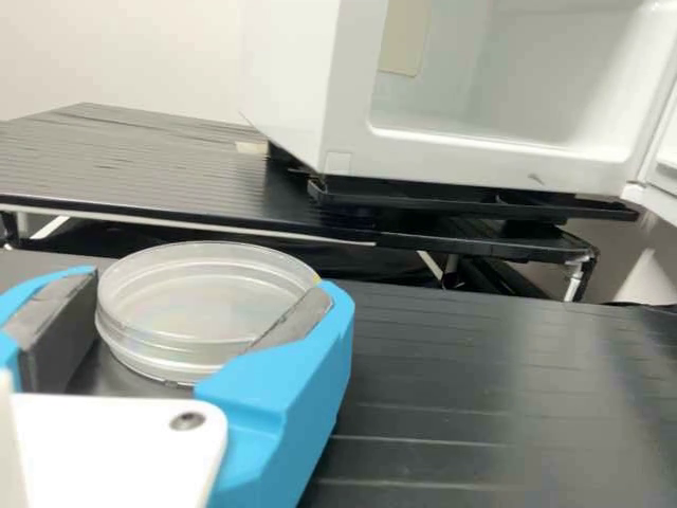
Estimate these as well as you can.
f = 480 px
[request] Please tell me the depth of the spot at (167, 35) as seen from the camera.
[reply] About 83.6 cm
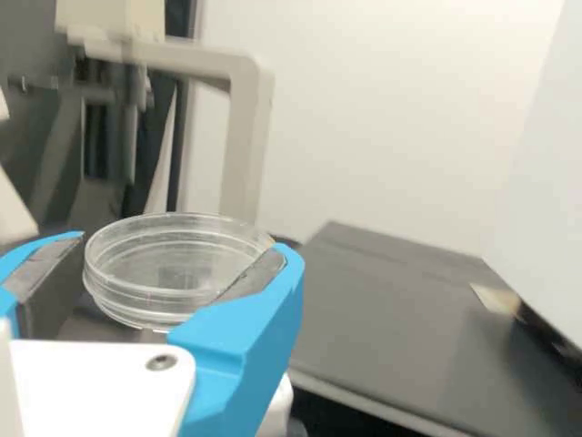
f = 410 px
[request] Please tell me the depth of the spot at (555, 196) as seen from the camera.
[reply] About 42.7 cm
